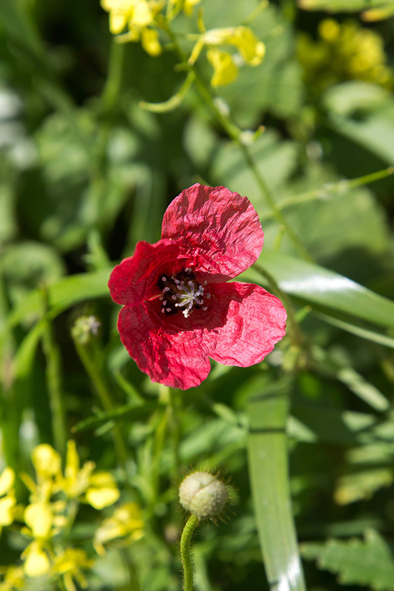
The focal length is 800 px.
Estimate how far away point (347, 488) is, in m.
0.29
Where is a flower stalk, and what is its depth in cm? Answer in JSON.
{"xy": [237, 139], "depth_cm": 23.1}
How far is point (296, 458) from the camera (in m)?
0.27
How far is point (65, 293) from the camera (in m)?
0.23
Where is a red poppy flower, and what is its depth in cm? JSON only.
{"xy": [197, 291], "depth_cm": 20.8}
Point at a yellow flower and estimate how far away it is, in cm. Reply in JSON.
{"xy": [224, 58], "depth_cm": 22.3}
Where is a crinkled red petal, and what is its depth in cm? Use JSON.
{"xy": [214, 230], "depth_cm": 19.8}
